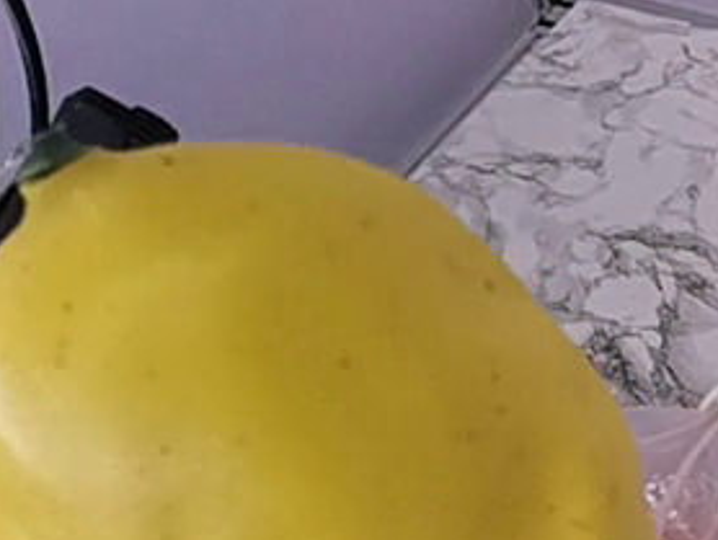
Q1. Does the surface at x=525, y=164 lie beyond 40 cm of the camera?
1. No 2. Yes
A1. 2.

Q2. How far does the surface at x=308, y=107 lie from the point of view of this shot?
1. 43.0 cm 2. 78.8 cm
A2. 2.

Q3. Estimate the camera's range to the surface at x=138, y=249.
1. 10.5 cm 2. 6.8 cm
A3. 2.

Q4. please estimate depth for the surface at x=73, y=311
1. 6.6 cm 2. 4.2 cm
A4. 1.

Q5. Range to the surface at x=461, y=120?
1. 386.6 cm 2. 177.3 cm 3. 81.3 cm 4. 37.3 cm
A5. 3.

